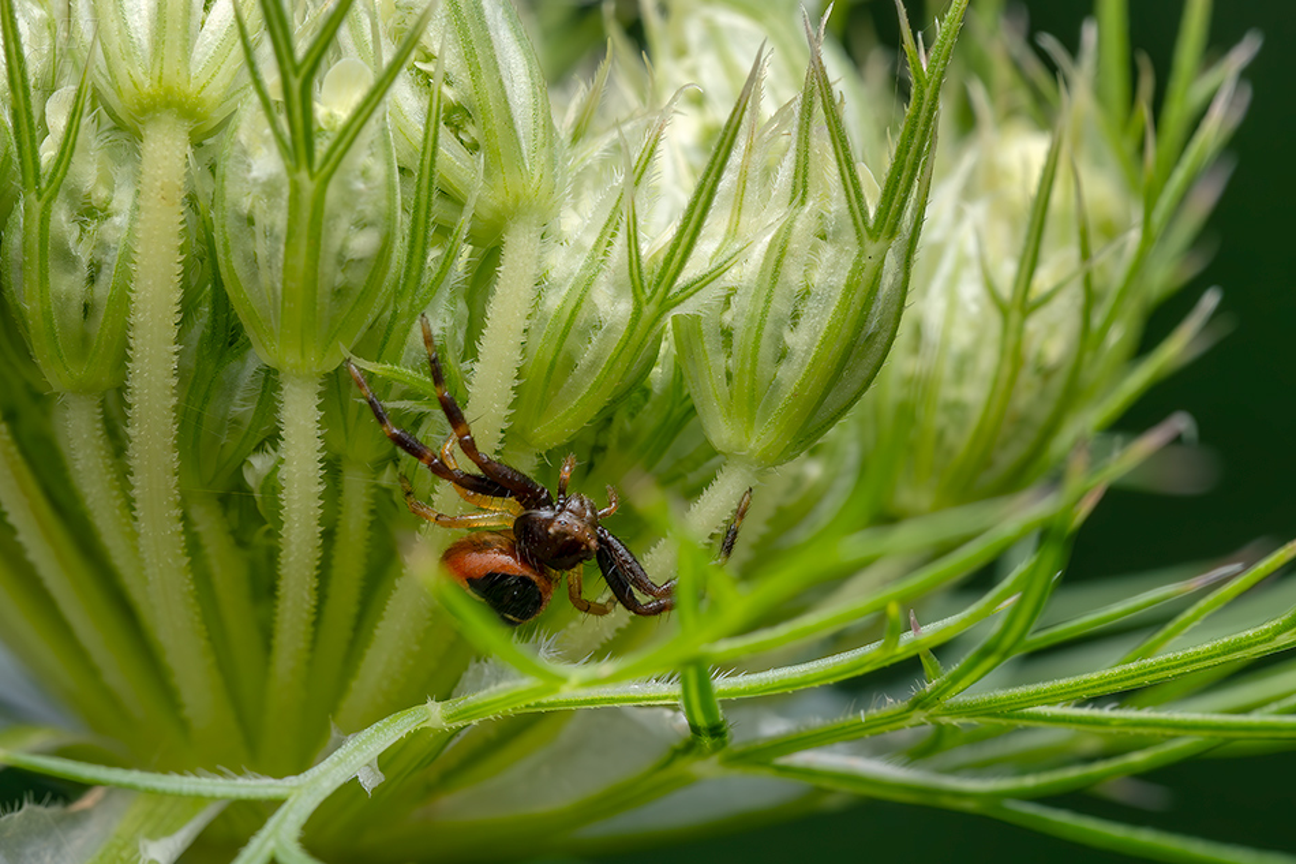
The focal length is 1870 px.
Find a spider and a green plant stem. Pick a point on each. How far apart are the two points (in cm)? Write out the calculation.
Spider: pixel (524, 523), depth ≈ 5.4 cm
Green plant stem: pixel (160, 440), depth ≈ 5.1 cm
Offset in the image plane ≈ 1.0 cm
Depth offset = 5.4 - 5.1 = 0.3 cm
Total distance = √(offset in the image plane² + depth offset²) = √(1.0² + 0.3²) = 1.0 cm
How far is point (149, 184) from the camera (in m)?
0.049
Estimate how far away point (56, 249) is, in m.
0.049
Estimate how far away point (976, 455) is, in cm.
6.4
